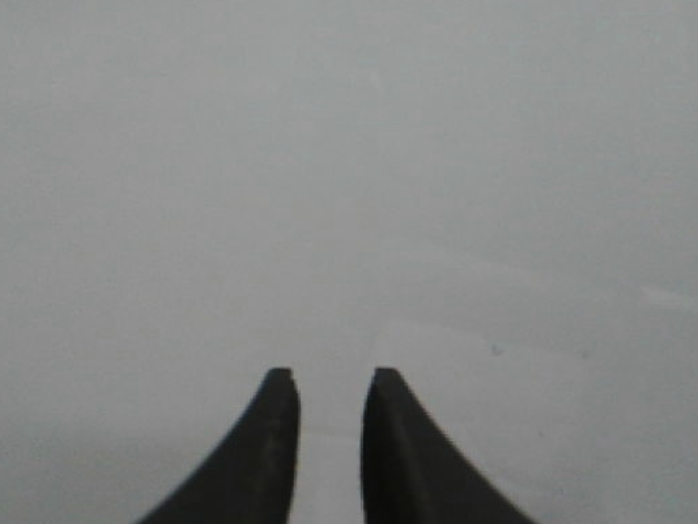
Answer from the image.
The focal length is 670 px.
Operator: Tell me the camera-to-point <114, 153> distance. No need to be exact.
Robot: around 0.24 m
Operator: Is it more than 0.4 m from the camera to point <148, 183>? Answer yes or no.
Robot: no
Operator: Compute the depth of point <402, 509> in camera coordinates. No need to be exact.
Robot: around 0.08 m
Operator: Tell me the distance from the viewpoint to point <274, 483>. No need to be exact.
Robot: around 0.08 m
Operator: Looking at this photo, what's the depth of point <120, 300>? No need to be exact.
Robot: around 0.24 m
